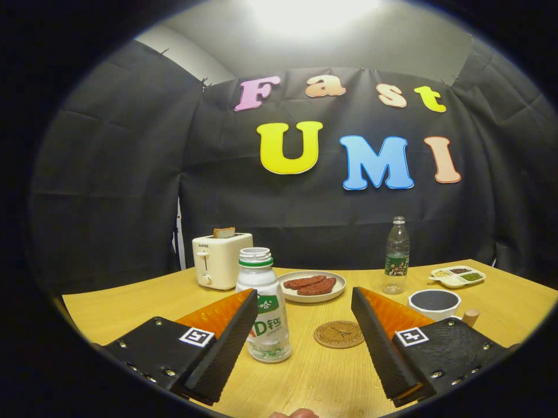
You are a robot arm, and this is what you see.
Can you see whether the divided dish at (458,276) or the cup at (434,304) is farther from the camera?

divided dish

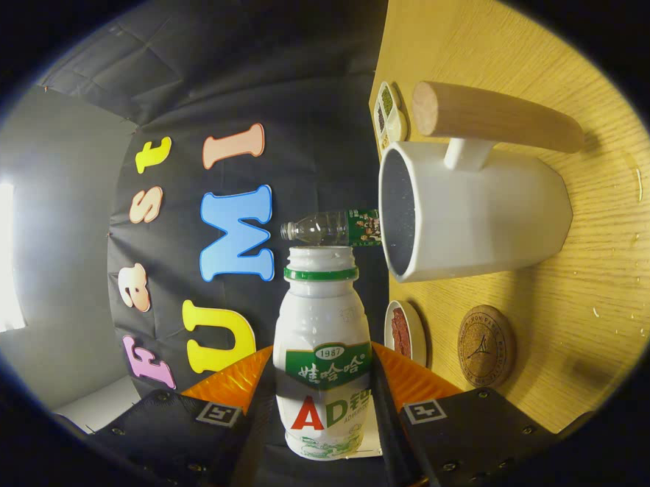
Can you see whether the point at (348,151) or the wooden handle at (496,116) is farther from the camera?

point at (348,151)

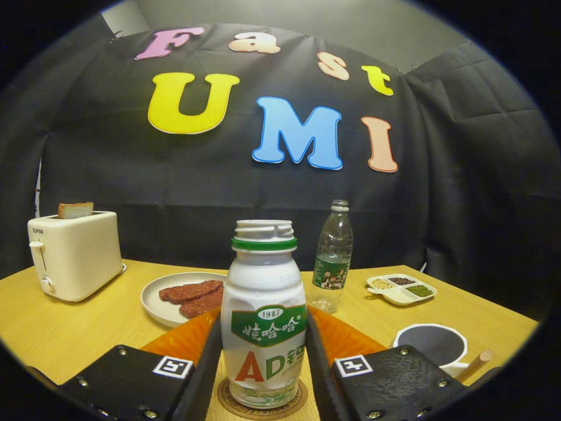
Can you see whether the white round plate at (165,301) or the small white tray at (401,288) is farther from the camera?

small white tray

